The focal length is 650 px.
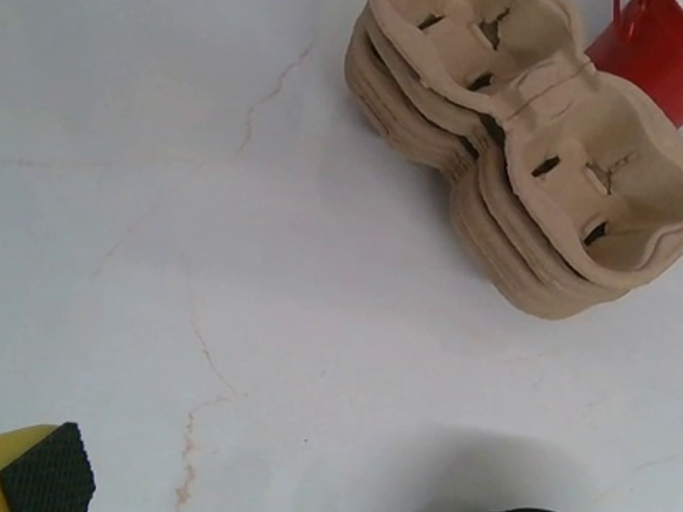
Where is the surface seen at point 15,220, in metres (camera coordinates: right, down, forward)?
(-0.182, -0.020, 0.378)

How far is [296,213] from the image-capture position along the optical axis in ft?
1.32

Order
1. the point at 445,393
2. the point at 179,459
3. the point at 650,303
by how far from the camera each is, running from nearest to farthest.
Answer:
the point at 179,459
the point at 445,393
the point at 650,303

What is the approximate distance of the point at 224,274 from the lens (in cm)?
38.5

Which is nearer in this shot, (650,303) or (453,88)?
(453,88)

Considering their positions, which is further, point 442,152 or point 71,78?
point 71,78

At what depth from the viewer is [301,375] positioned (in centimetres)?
37.4

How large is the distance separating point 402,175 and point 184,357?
17.3 cm

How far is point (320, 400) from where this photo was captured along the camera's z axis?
0.37 meters

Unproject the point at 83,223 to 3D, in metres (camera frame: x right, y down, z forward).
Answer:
(-0.147, -0.019, 0.383)

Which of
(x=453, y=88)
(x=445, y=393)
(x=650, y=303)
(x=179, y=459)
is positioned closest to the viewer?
(x=453, y=88)

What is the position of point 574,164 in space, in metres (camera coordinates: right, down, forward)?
(0.133, -0.052, 0.360)

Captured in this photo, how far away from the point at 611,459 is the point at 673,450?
1.73 inches

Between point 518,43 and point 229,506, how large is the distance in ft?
0.98

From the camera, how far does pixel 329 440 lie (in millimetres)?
365

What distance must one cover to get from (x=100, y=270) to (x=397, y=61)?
0.20 metres

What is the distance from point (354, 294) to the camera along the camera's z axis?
0.39m

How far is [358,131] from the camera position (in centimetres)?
42.5

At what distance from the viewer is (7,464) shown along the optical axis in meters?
0.08

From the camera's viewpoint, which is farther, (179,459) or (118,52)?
(118,52)

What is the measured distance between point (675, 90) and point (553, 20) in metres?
0.11

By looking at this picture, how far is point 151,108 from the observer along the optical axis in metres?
0.41

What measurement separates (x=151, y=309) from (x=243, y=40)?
18.9cm
